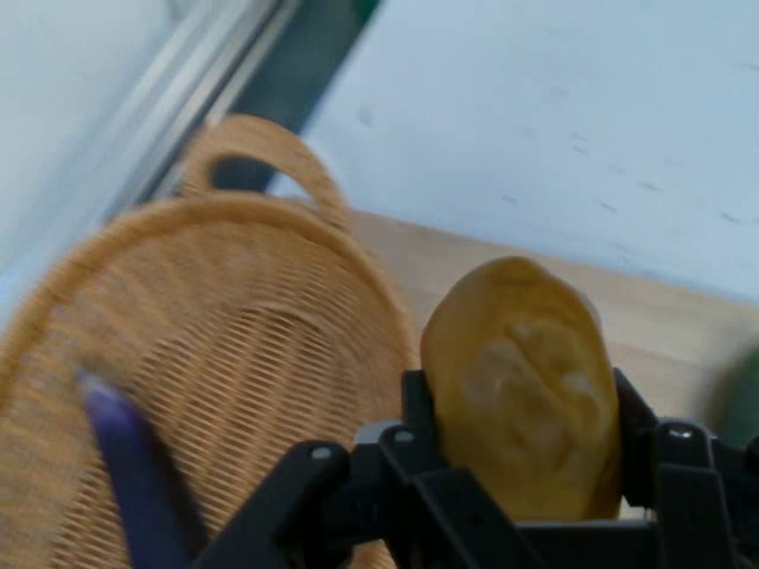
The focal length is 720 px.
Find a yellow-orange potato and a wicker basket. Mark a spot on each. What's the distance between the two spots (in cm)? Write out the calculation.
Yellow-orange potato: pixel (522, 384), depth ≈ 14.5 cm
Wicker basket: pixel (238, 344), depth ≈ 47.0 cm
Gap in the image plane ≈ 12.3 cm
Depth gap = 47.0 − 14.5 = 32.5 cm
Total distance = √(gap in the image plane² + depth gap²) = √(12.3² + 32.5²) = 34.7 cm
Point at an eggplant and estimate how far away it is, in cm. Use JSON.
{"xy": [136, 475], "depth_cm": 42.2}
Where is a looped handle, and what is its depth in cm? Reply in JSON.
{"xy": [255, 155], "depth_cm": 40.1}
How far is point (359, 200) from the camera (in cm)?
53.1
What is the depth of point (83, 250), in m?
0.45
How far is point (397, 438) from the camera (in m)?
0.14
